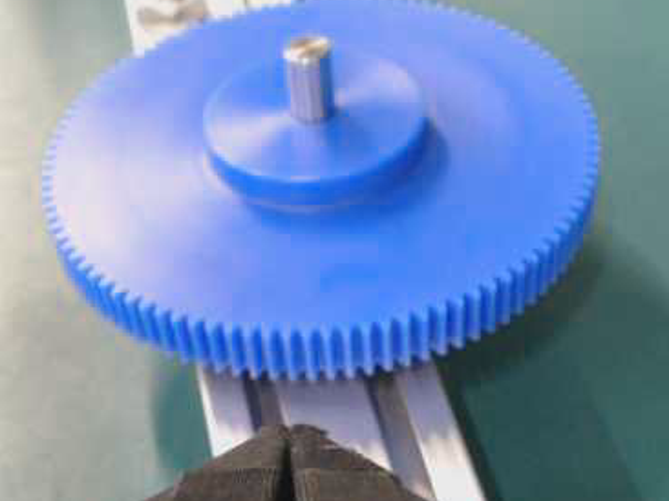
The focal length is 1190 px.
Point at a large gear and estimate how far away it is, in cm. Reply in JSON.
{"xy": [253, 240], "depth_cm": 30.4}
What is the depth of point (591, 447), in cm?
31.6
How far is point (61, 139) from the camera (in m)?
0.337
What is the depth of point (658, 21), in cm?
44.4
